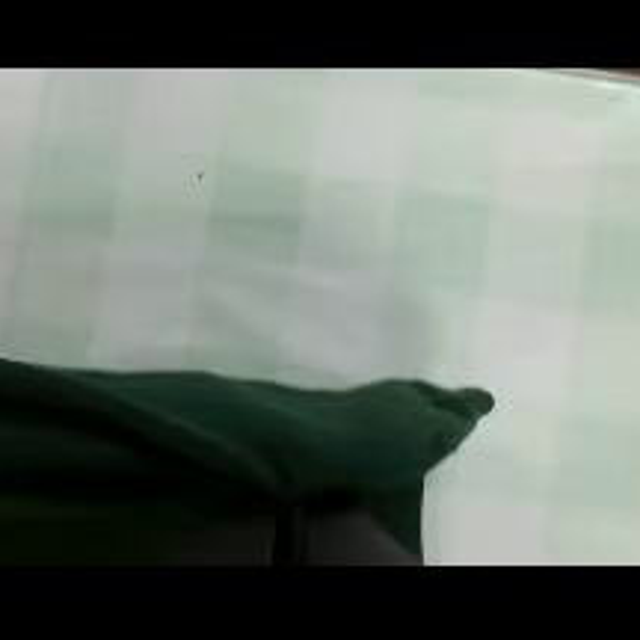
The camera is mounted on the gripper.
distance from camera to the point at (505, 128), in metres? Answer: Close to 0.319 m.
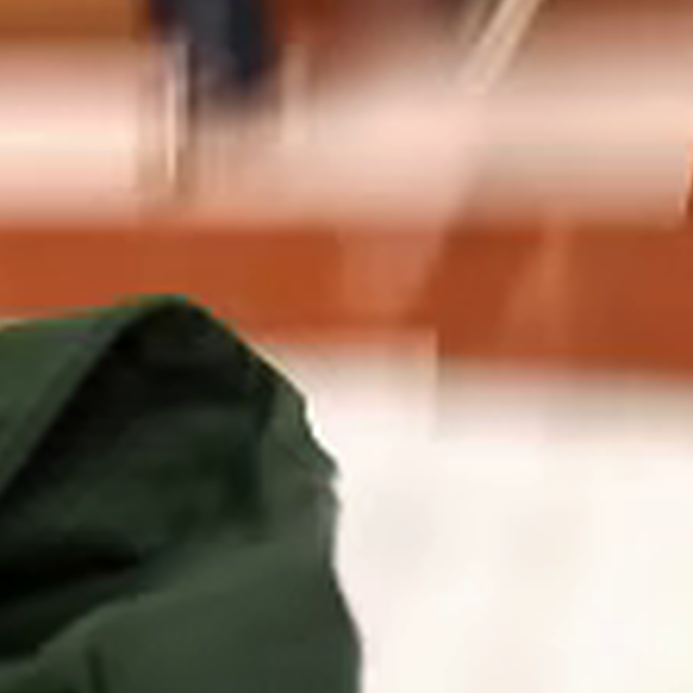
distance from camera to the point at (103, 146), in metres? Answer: Close to 0.978 m.
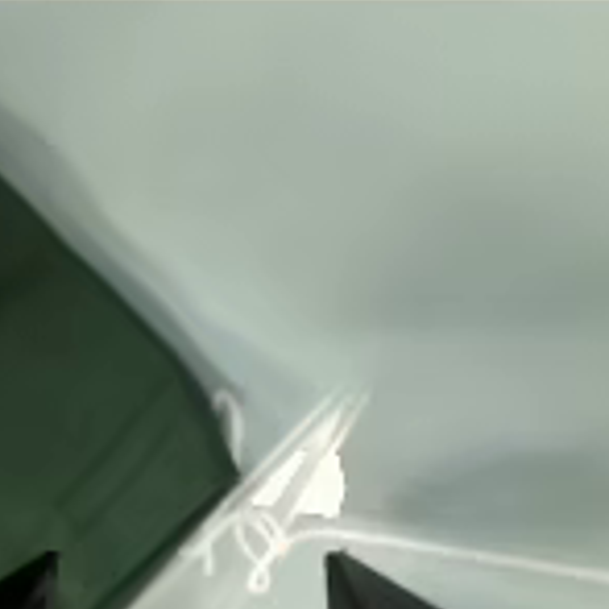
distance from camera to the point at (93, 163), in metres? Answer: Close to 0.175 m.
